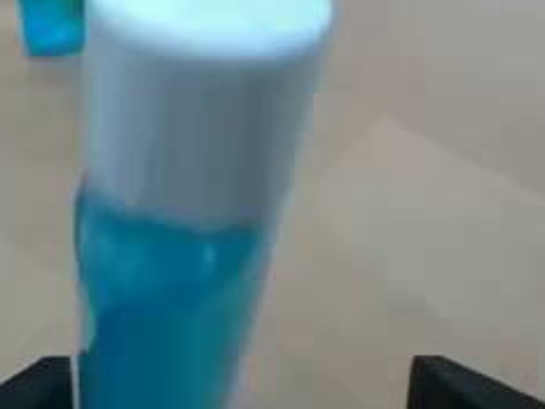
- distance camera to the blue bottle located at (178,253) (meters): 0.08
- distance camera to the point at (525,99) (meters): 0.22
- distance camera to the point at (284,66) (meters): 0.07
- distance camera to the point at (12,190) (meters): 0.18
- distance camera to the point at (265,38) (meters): 0.07
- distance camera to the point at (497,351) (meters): 0.16
